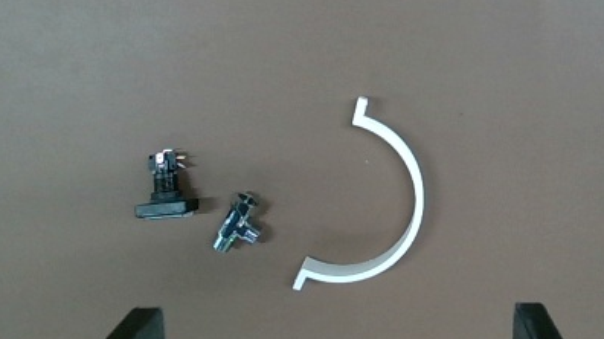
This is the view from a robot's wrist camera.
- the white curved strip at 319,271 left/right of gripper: Left
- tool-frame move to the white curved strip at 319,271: 4.9 cm to the left / 14.2 cm down / 39.4 cm forward
